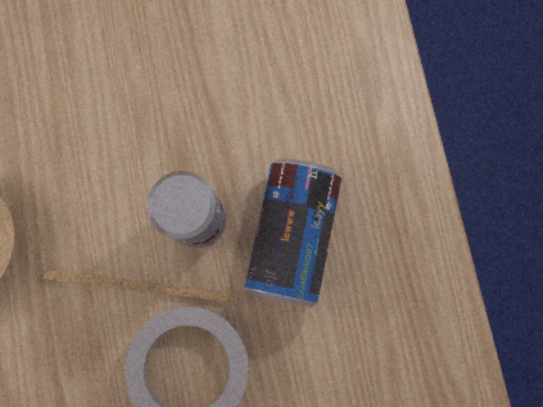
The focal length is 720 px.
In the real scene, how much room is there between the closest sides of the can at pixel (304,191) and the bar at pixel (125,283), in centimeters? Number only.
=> 1.5
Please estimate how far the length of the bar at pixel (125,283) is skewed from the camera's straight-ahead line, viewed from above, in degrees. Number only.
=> 81
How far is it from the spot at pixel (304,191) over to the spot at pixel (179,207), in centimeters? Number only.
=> 12.2
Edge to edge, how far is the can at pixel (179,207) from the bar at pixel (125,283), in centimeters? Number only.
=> 3.7
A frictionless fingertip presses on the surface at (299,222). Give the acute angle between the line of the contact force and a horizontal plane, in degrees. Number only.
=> 85
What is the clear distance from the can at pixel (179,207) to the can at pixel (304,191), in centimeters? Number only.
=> 3.1
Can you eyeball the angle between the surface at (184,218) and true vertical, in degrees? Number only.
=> 90
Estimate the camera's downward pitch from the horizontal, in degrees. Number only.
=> 84
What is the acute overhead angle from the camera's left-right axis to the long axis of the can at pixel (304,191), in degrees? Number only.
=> 78
